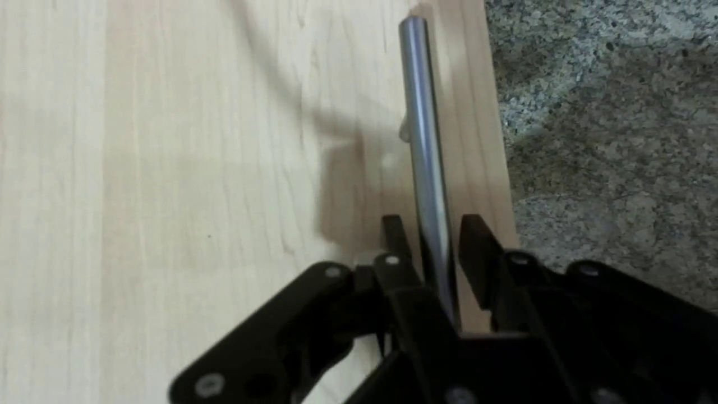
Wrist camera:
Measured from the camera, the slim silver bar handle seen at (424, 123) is 150 millimeters away.
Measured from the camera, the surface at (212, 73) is 185 millimeters away.
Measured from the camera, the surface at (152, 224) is 171 millimeters away.
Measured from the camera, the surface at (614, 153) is 499 millimeters away.
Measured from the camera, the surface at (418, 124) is 150 millimeters away.
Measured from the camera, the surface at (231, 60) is 187 millimeters away.
